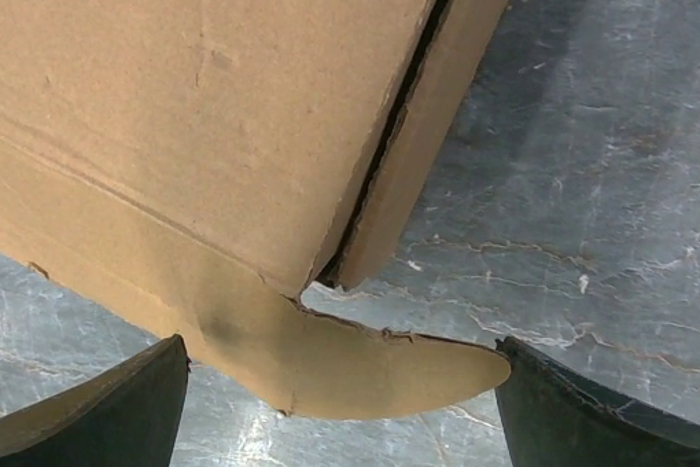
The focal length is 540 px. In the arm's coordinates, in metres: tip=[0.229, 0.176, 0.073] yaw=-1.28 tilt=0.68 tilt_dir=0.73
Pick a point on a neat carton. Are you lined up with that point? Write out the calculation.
Neat carton: at (190, 138)
Where the gripper would land if lowered vertically: (337, 350)
Offset right in the picture ≈ -0.027 m
Offset up in the picture ≈ 0.057 m
Picture right, in the arm's axes = (cos(yaw), sin(yaw)) = (cos(-1.28), sin(-1.28)) = (0.287, -0.958)
Picture up, in the arm's axes = (-sin(yaw), cos(yaw)) = (0.958, 0.287)
Move = offset right * picture right + offset up * picture up = -0.027 * (0.287, -0.958) + 0.057 * (0.958, 0.287) = (0.047, 0.042) m
Target = tip + move = (0.229, 0.176) + (0.047, 0.042) = (0.276, 0.218) m
Distance to move = sqrt(0.047^2 + 0.042^2) = 0.063 m
Lined up (within 0.02 m)? 0.063 >= 0.02, so no
